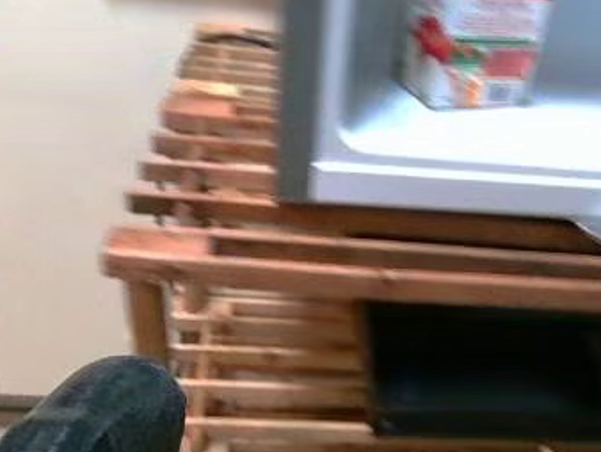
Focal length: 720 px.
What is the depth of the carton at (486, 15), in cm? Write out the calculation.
Real span ~ 9.1 cm
Edges: (406, 10), (548, 20)
Span in the image = sqrt((548 - 406)**2 + (20 - 10)**2) = 142 px
Distance from the camera = focal length * real span / span in the image = 720 * 9.1 / 142 = 46.1 cm
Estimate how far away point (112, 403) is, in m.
0.08
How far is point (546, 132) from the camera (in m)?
0.47
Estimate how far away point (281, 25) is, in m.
0.38
